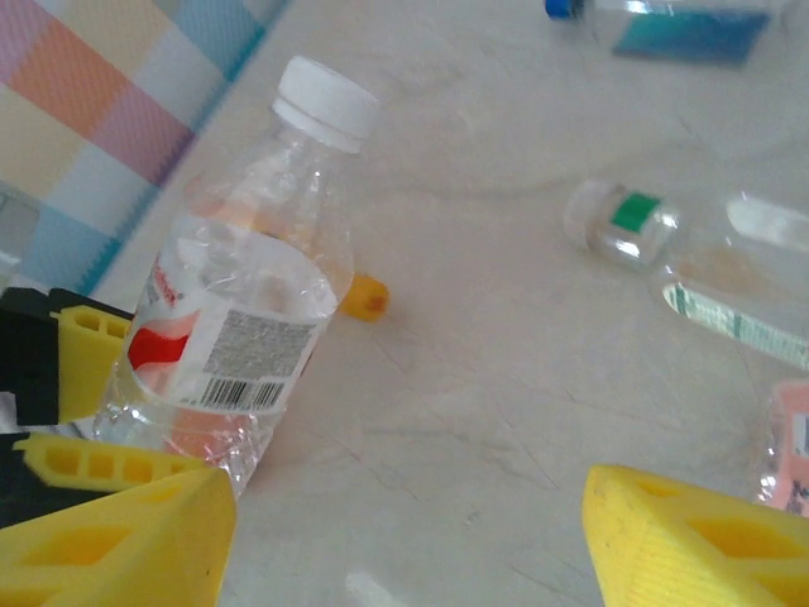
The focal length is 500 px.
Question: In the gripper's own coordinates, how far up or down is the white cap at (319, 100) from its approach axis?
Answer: 6.2 centimeters up.

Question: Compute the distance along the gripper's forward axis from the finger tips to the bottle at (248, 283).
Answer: Around 8.1 centimeters.

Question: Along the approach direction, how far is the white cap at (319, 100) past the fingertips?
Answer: Around 9.7 centimeters.

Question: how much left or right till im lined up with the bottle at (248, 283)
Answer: 5.1 centimeters left.

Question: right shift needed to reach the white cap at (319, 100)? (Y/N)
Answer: N.

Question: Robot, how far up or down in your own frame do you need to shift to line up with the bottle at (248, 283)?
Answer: 0.7 centimeters up.

